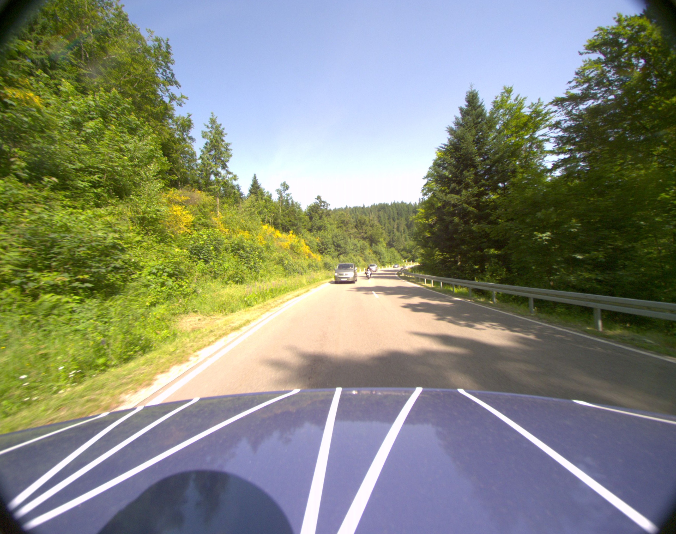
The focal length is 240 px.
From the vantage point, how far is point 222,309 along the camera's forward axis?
9767mm

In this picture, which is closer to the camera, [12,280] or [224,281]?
[12,280]

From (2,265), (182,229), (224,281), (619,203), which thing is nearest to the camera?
(2,265)

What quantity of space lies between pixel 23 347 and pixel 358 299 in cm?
1016

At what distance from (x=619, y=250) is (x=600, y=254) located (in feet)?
2.48

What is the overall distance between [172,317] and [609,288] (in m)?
15.8

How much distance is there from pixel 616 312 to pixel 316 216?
243ft

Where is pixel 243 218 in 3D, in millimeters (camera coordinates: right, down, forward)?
(-8969, -4844, 22353)

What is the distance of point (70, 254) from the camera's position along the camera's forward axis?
19.5 feet

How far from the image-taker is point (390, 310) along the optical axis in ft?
29.3

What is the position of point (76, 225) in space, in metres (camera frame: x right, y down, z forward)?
(-8.28, -1.39, 7.47)

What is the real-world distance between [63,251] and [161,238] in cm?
576

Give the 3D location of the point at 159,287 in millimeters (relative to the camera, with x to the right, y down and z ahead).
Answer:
(-6406, 638, 8441)

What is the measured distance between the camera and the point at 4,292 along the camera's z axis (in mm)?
5234

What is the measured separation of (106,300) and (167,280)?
2.50 m

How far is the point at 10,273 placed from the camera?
516cm

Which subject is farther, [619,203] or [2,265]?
[619,203]

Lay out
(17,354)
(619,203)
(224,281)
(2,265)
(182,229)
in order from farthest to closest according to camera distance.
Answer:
1. (224,281)
2. (182,229)
3. (619,203)
4. (2,265)
5. (17,354)

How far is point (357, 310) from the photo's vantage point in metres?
8.98

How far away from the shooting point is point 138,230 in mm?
11024

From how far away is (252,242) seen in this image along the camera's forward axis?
21204 mm

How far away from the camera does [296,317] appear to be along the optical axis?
319 inches

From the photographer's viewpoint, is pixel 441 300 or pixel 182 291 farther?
pixel 441 300
